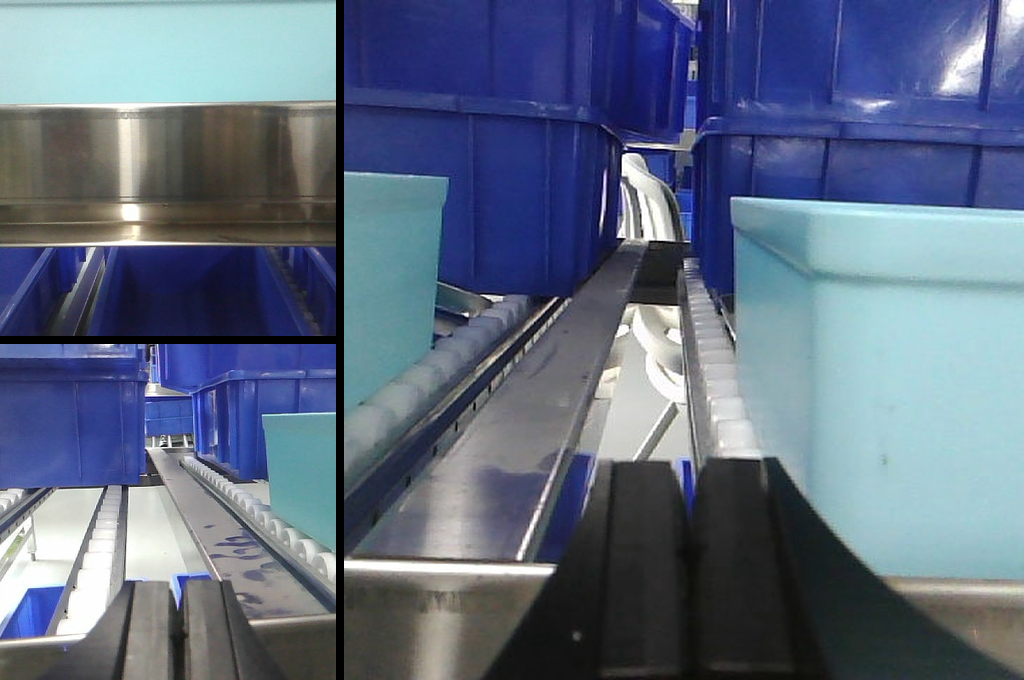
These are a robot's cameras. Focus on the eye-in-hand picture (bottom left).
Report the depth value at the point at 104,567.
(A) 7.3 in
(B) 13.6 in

B

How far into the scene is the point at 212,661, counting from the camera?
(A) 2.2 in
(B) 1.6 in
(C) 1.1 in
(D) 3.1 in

D

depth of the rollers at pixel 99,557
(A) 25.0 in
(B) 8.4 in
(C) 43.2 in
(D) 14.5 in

D

